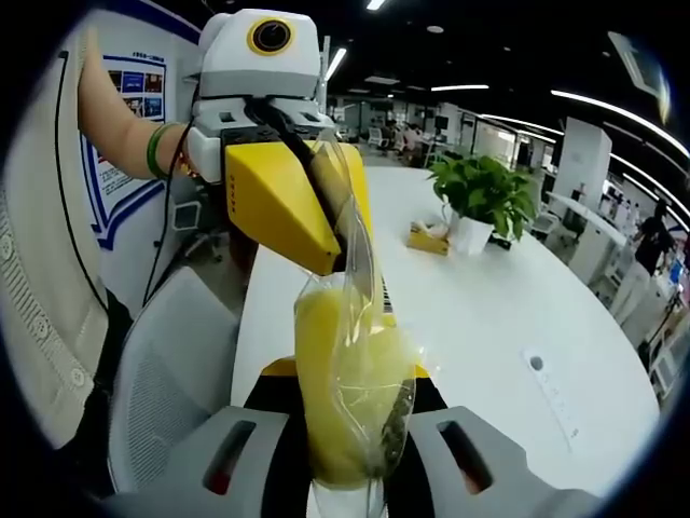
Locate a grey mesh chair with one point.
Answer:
(173, 378)

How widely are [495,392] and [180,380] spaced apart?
1.752 feet

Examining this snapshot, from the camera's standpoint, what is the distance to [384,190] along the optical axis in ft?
3.911

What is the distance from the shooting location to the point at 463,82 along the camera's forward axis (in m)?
3.727

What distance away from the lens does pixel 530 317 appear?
1.437ft

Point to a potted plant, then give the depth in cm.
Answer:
(485,192), 52.9 cm

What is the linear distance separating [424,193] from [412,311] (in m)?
0.901

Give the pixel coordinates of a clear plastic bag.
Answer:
(348,324)

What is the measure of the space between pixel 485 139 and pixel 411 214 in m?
5.428

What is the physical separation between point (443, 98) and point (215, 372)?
658.9 centimetres

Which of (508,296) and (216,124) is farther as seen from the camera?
(508,296)

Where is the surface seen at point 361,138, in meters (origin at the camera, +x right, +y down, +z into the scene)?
(0.414, -3.200, 5.690)

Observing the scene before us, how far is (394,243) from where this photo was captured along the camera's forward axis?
0.718 meters

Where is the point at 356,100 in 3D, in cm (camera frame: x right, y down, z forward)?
(26.4, -421.3, 520.7)

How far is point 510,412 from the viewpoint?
251mm

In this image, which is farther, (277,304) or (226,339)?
(277,304)

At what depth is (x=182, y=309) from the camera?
0.993 feet

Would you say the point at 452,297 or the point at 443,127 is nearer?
the point at 452,297

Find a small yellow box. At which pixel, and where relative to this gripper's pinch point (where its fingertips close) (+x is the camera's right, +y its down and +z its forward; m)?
(429, 240), offset (0.239, -0.101, 0.529)

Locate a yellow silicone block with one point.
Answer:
[334, 420]

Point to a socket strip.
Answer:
(550, 391)

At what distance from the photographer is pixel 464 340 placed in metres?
0.404

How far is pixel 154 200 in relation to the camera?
141.5cm
